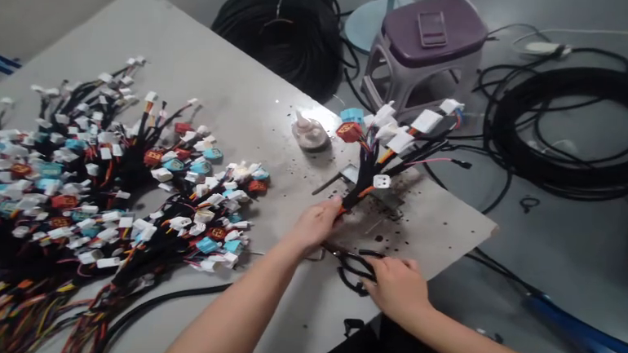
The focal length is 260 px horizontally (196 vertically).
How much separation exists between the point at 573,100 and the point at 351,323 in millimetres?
1532

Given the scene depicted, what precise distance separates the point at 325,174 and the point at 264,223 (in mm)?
181

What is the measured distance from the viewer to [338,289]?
0.457 metres

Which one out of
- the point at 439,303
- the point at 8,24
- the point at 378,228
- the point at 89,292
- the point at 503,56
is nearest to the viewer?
the point at 378,228

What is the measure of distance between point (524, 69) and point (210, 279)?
171.4cm

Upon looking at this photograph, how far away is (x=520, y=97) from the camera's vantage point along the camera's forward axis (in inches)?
47.30

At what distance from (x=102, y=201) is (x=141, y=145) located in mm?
179

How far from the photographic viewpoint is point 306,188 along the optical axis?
1.726ft

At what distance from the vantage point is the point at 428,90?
1416 mm

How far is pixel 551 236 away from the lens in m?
1.089

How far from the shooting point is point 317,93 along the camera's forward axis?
1303 mm

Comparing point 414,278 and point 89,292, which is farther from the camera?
point 89,292

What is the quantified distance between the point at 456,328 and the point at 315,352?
0.272 metres

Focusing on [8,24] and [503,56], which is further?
[8,24]

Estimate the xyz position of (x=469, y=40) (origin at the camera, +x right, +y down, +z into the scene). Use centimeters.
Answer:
(48.1, -55.3, 82.6)

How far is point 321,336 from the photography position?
0.438 meters

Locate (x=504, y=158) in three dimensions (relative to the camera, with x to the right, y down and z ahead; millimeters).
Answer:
(876, -105, 1174)

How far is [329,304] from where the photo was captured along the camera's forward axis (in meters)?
0.452

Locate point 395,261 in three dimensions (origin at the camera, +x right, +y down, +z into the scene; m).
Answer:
(0.133, 0.186, 0.407)

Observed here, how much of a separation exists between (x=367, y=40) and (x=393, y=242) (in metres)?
1.540

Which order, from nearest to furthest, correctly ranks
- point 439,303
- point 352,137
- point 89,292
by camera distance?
point 352,137 < point 89,292 < point 439,303

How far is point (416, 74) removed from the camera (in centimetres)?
94.7

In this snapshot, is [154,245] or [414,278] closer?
[414,278]
